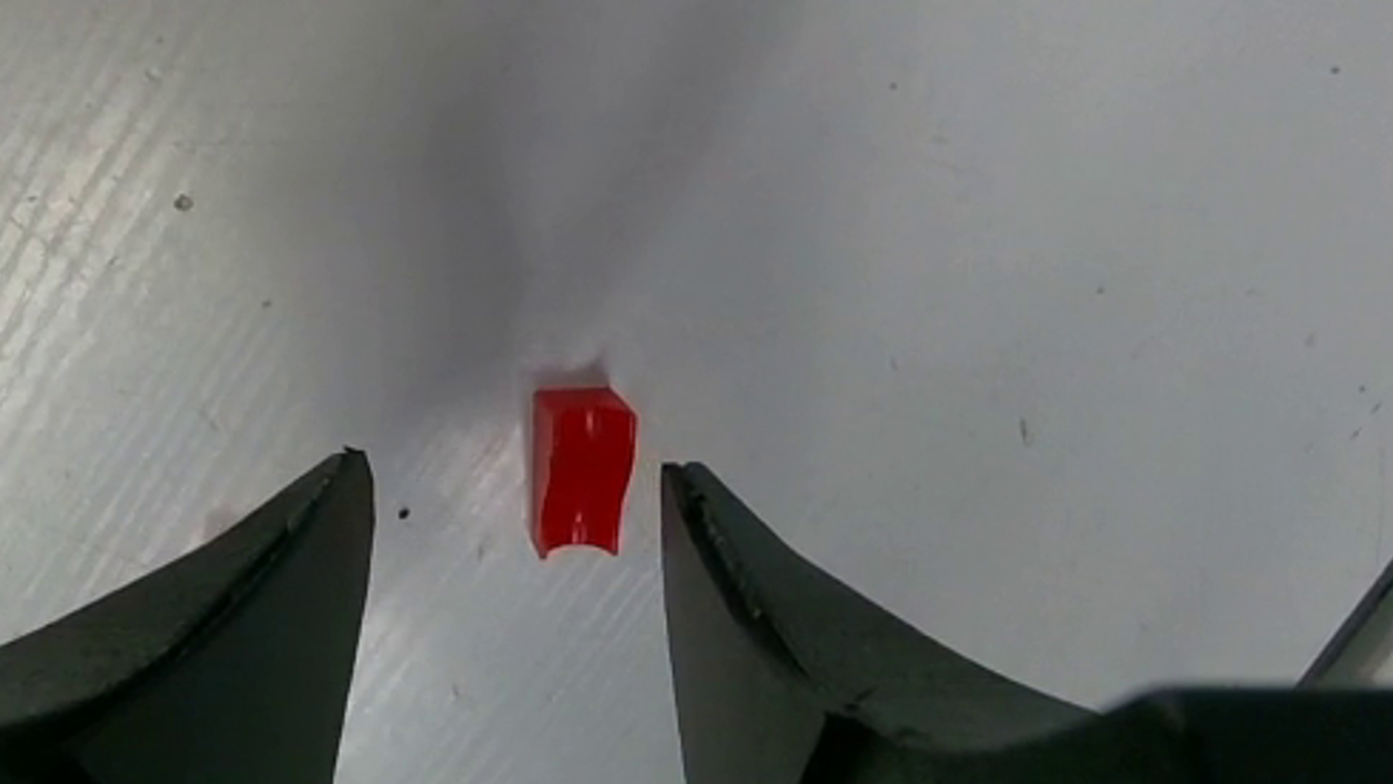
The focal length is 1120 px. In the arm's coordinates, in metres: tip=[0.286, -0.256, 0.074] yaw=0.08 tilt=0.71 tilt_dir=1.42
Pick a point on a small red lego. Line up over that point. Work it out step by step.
Small red lego: pixel (579, 468)
Going straight down, the gripper lands at: (463, 372)
Error right in the picture ≈ 0.021 m
Error up in the picture ≈ -0.017 m
Picture right, in the arm's axes = (cos(yaw), sin(yaw)) = (cos(0.08), sin(0.08)) = (0.997, 0.080)
Picture up, in the arm's axes = (-sin(yaw), cos(yaw)) = (-0.080, 0.997)
Move = error right · picture right + error up · picture up = 0.021 · (0.997, 0.080) + (-0.017) · (-0.080, 0.997) = (0.022, -0.015) m
Goal = tip + move = (0.286, -0.256) + (0.022, -0.015) = (0.308, -0.271) m
Distance to move = √(0.022² + (-0.015)²) = 0.027 m
Lined up already (within 0.02 m)? 0.027 ≥ 0.02, so no
